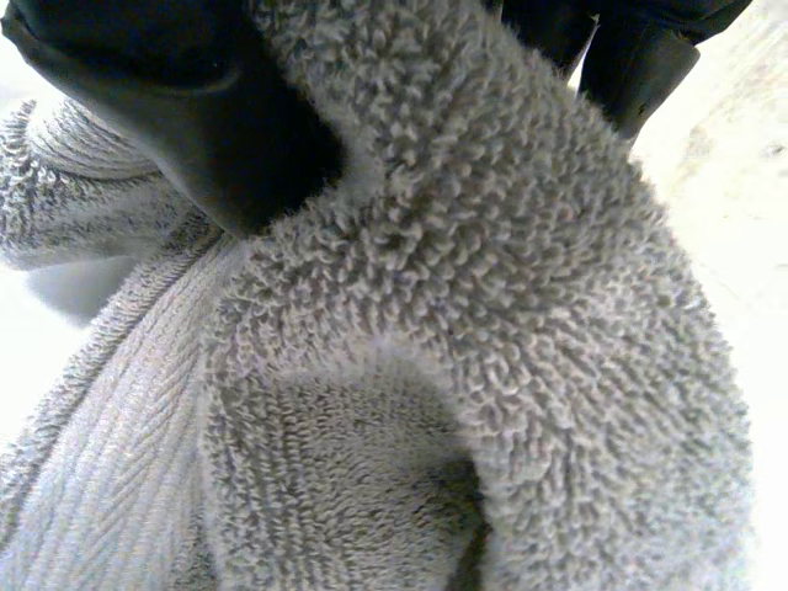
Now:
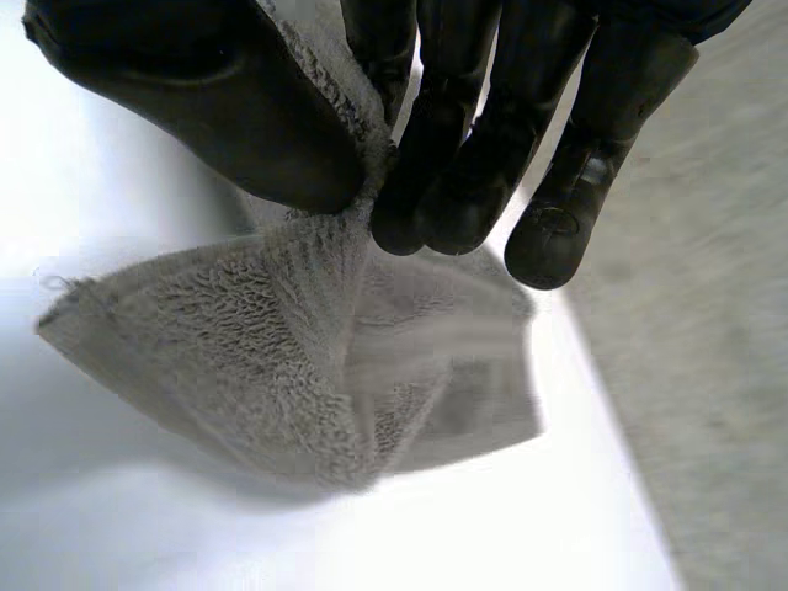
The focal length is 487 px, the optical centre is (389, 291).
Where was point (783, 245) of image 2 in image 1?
out of view
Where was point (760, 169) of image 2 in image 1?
out of view
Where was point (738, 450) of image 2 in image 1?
out of view
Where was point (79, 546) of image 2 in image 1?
out of view
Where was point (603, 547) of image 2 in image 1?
out of view
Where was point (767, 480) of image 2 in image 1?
out of view
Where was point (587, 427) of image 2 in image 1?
out of view
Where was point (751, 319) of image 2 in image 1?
out of view
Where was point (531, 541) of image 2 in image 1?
out of view
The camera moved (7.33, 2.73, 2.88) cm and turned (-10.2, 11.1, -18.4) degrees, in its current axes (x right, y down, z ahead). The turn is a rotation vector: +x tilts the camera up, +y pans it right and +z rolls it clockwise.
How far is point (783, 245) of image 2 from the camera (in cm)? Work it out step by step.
In image 1: out of view, so can't triangulate
Depth ≈ 49.9 cm
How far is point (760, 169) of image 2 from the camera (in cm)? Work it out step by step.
In image 1: out of view, so can't triangulate
Depth ≈ 50.9 cm
